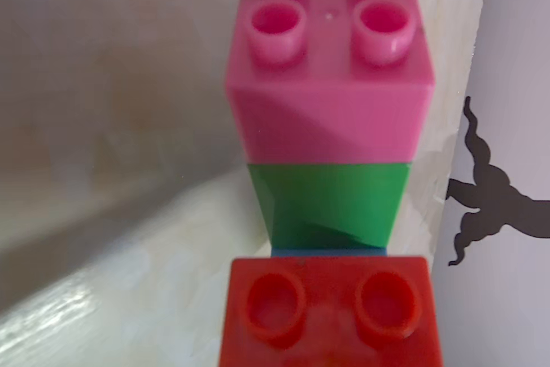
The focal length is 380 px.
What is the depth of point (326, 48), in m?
0.066
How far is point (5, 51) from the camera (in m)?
0.070
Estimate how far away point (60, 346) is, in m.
0.094
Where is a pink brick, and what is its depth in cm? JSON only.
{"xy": [328, 76], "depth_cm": 6.3}
